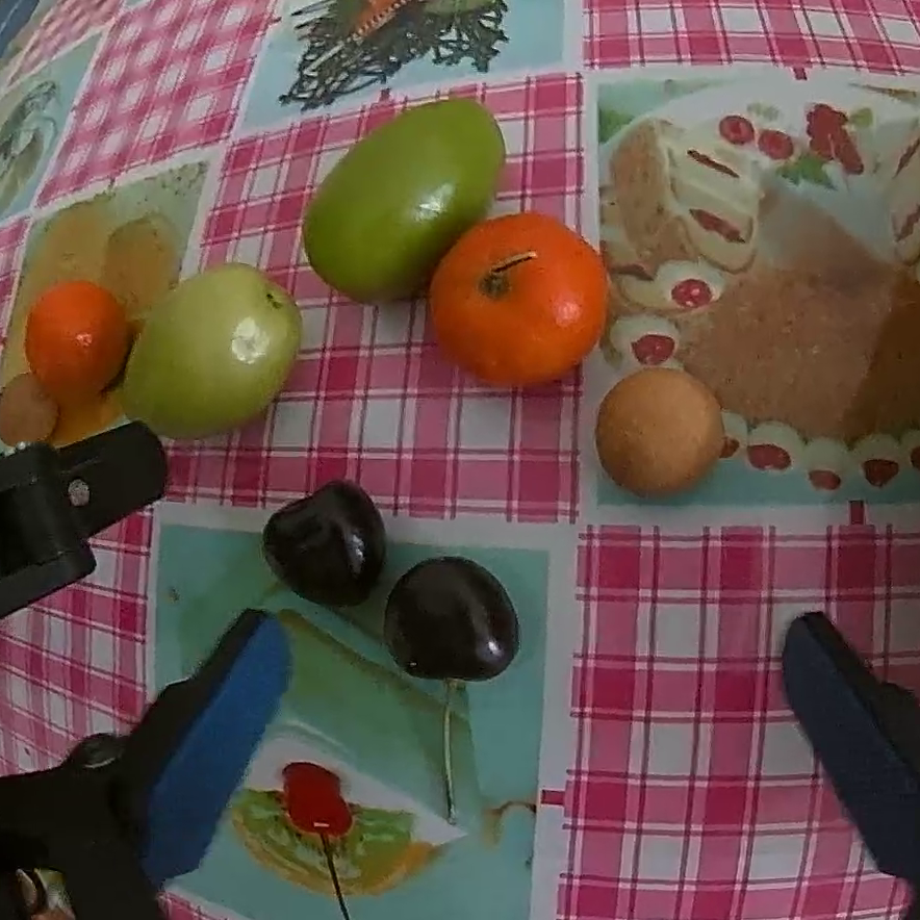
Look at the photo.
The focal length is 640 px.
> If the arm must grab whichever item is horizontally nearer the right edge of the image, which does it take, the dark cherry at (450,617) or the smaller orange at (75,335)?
the dark cherry
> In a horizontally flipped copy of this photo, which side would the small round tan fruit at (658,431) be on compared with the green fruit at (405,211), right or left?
left
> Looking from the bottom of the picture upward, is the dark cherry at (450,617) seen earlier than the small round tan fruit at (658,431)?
yes
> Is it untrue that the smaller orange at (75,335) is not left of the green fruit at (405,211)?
yes
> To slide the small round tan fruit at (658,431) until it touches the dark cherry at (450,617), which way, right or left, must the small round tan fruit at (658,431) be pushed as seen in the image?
left
